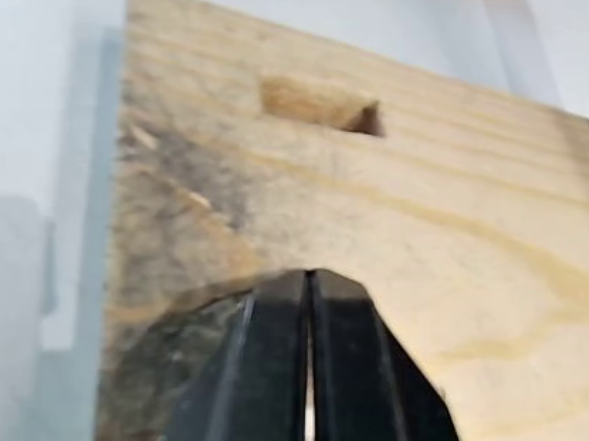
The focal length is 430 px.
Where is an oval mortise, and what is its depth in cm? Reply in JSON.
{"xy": [312, 102], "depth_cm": 12.9}
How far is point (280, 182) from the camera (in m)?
0.11
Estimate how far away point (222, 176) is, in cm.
10.7
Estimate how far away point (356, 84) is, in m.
0.13
